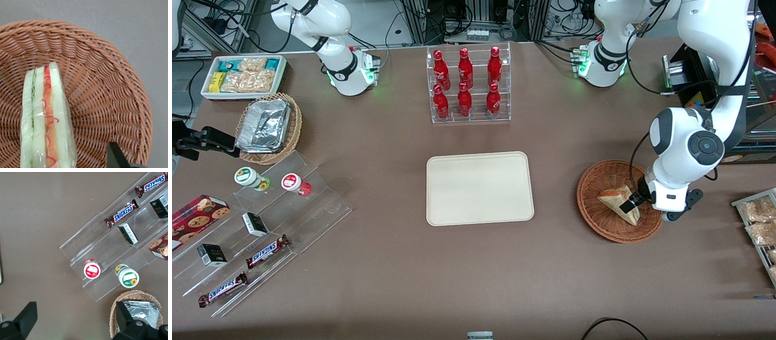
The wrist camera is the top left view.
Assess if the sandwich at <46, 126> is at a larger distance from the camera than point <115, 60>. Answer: No.
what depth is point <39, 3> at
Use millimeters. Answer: 273 millimeters.
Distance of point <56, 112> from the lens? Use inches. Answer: 7.9 inches.
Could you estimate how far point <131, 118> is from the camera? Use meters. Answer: 0.259 meters.
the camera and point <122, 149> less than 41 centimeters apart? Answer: Yes.
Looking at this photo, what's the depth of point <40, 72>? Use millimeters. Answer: 239 millimeters.
